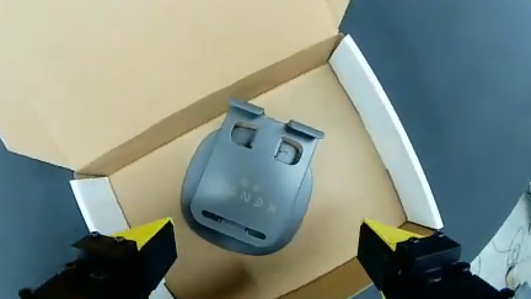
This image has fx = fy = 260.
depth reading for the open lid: 11.0 centimeters.
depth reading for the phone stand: 14.4 centimeters.
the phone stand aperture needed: 8.2 centimeters.
